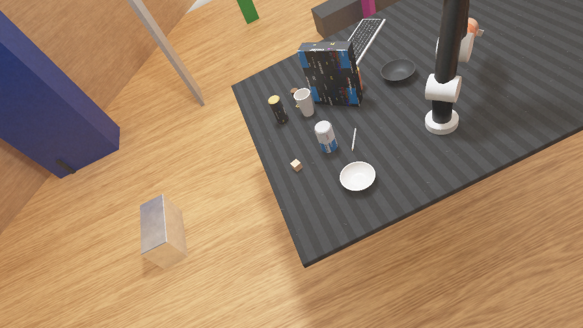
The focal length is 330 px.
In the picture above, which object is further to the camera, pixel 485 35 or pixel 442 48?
pixel 485 35

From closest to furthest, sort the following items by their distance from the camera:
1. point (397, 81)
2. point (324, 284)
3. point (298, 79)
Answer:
1. point (397, 81)
2. point (298, 79)
3. point (324, 284)

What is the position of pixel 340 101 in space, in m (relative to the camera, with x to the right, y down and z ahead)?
(0.212, -0.271, 1.413)

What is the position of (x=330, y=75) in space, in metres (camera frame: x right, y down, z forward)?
(0.158, -0.356, 1.315)

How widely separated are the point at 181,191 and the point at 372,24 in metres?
1.94

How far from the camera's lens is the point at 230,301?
2.01 metres

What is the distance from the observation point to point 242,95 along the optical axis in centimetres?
171.7

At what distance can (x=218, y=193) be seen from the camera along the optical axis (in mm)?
2588

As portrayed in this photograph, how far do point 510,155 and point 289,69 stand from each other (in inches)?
42.77

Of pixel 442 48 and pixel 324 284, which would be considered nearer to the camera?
pixel 442 48

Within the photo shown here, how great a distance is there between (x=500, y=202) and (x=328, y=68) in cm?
133.5

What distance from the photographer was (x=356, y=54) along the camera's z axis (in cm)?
159.6

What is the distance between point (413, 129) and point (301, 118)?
481 mm

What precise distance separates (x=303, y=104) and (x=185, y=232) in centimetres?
155.8

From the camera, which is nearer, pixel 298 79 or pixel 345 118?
pixel 345 118

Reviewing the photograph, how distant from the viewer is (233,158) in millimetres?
2780

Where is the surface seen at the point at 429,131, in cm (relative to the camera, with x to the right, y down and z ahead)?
(50.6, -12.1, 120.4)

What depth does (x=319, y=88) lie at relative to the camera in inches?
55.27

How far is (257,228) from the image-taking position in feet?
7.46

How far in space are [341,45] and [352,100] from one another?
0.25 metres

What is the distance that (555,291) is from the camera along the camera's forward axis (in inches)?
60.75

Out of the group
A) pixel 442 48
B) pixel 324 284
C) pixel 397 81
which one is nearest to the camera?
pixel 442 48

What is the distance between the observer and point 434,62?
1.42 meters
